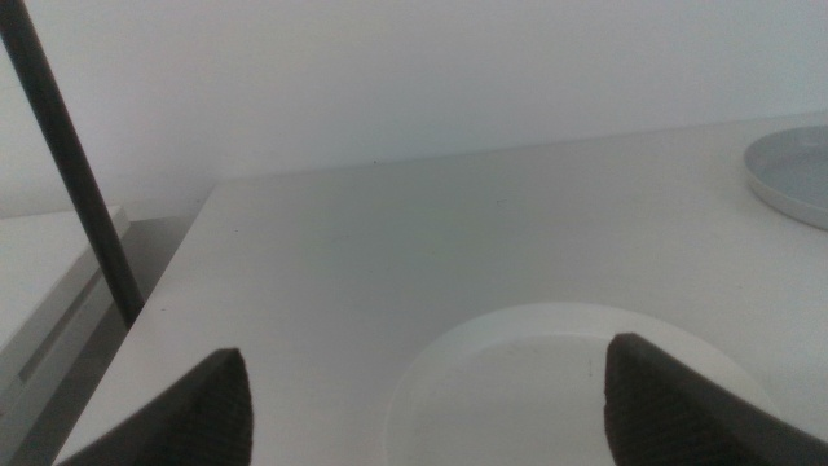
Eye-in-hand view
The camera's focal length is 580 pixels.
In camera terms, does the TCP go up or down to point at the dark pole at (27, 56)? up
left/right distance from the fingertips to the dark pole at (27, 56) 9.4 inches to the left
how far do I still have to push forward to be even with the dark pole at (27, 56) around 11.0 inches
